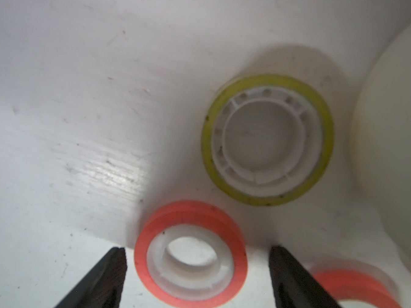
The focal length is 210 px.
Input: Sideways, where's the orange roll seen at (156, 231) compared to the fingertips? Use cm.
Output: left 1.8
